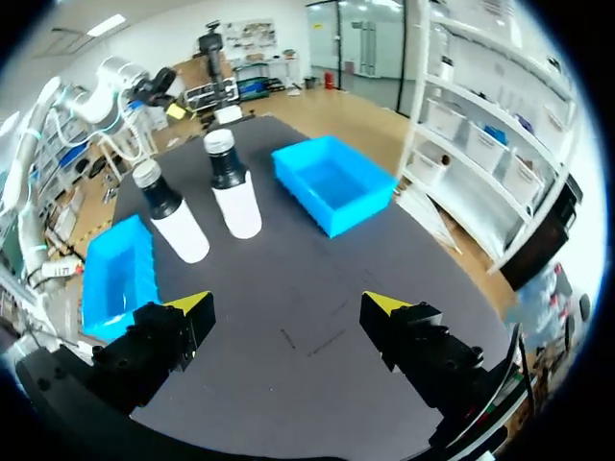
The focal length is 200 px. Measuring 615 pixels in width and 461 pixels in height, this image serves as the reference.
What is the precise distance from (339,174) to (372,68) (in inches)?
137.83

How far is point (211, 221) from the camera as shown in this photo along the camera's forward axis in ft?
1.349

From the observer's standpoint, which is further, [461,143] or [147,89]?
[461,143]

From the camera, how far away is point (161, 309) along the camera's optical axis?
0.235 ft

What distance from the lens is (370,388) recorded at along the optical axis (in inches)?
7.92

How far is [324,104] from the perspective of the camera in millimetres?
2849

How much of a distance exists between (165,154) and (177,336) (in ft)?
2.650

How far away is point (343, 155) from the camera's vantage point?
47.1 cm

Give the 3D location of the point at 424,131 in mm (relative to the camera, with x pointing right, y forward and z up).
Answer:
(862, 1065, 633)

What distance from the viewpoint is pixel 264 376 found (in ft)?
0.735

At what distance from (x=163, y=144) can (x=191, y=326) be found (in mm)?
3350

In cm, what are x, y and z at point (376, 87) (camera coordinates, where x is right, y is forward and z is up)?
(138.6, 274.3, 238.3)

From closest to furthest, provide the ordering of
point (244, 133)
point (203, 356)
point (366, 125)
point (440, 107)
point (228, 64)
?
point (203, 356) → point (244, 133) → point (440, 107) → point (366, 125) → point (228, 64)

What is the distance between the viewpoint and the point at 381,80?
100.03 inches

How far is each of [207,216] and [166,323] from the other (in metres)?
0.392

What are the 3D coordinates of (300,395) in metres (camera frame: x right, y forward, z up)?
(0.005, 0.204, -0.232)

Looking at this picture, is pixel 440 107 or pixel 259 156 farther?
pixel 440 107

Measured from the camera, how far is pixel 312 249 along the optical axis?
1.174ft

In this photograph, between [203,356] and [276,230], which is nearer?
[203,356]

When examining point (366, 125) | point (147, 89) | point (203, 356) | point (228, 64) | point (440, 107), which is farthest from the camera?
point (228, 64)

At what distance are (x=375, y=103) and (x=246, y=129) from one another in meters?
3.282

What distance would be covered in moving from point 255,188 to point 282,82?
14.349ft

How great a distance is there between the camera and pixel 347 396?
0.198 m
